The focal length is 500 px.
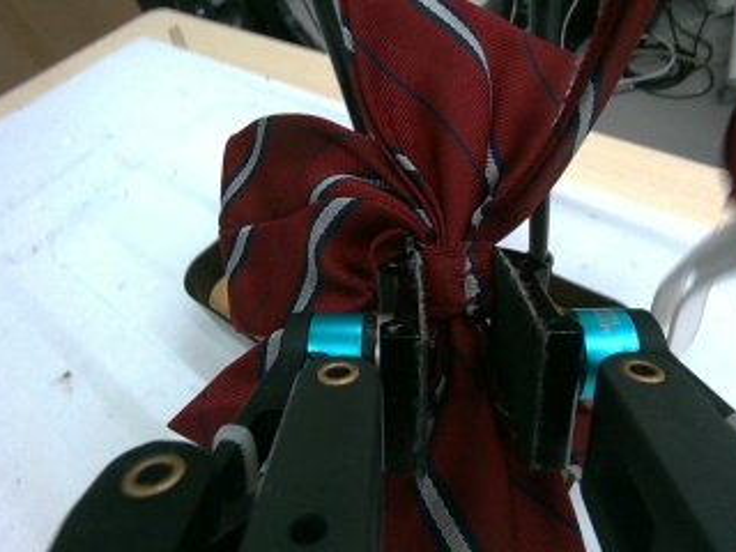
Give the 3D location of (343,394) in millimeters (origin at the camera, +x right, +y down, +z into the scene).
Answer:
(-3, 15, 65)

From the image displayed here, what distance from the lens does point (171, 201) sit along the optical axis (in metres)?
0.339

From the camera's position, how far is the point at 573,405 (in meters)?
0.077

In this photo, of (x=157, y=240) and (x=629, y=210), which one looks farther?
(x=157, y=240)

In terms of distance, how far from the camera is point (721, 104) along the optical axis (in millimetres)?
1188

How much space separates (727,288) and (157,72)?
463 millimetres

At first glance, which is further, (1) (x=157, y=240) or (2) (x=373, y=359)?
(1) (x=157, y=240)

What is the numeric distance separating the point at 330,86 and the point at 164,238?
0.194m

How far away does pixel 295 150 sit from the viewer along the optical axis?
132 mm

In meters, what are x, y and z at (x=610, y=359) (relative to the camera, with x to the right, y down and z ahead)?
(0.035, 0.012, 0.069)

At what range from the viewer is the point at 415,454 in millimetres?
81

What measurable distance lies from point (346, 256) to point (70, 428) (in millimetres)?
205

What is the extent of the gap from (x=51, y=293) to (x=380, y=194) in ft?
0.906

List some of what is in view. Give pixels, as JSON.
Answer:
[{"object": "dark red striped bow tie", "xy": [380, 217]}]

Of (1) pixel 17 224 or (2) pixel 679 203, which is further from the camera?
(1) pixel 17 224

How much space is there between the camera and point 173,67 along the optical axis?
45.5 centimetres

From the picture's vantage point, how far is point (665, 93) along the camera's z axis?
49.38 inches

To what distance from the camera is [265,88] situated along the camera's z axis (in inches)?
15.80
